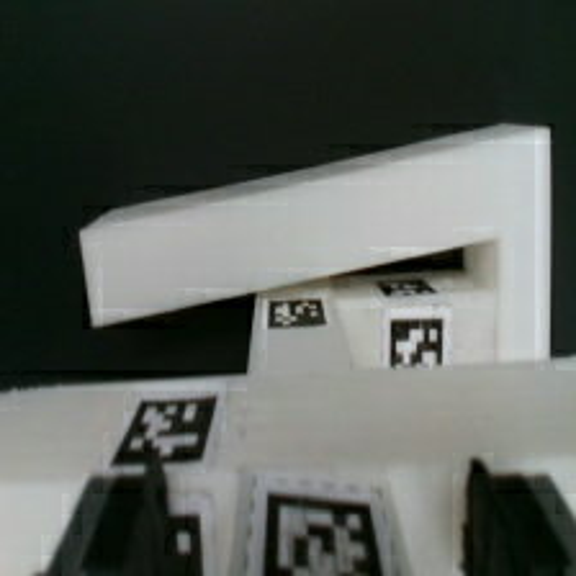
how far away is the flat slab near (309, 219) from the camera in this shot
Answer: 6 inches
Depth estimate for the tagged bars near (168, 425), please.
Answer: 4 inches
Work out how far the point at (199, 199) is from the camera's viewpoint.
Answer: 6 inches
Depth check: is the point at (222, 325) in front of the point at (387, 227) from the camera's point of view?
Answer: no
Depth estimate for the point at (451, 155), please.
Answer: 6 inches
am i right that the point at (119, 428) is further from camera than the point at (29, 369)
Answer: no
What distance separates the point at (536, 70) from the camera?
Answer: 7 inches
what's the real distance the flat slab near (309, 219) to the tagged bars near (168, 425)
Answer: 3 inches
